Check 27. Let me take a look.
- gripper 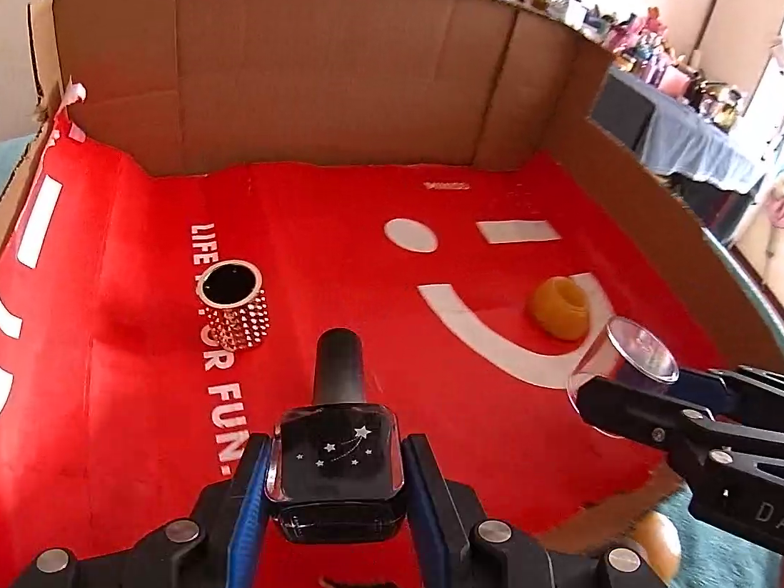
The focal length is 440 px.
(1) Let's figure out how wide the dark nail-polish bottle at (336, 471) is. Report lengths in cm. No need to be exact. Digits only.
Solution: 3
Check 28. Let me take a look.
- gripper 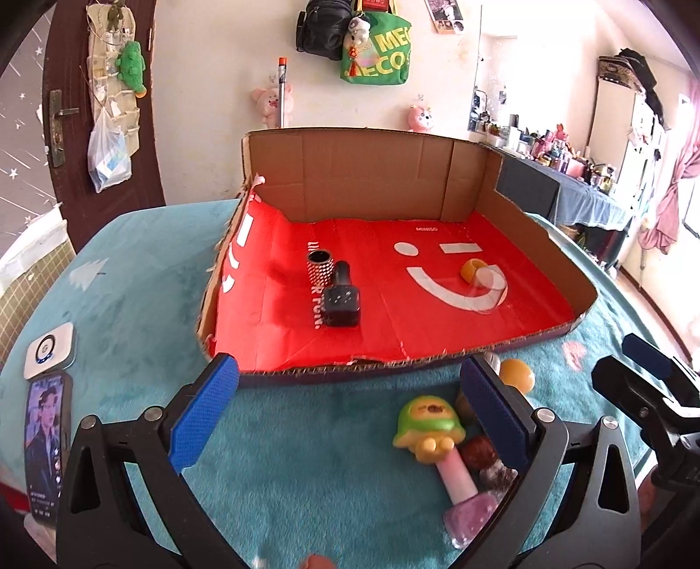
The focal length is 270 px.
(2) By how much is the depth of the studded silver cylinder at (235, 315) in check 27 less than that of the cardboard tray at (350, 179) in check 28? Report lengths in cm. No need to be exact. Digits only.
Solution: 19
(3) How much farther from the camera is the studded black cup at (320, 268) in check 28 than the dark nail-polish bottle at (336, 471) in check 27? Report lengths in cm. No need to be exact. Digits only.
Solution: 16
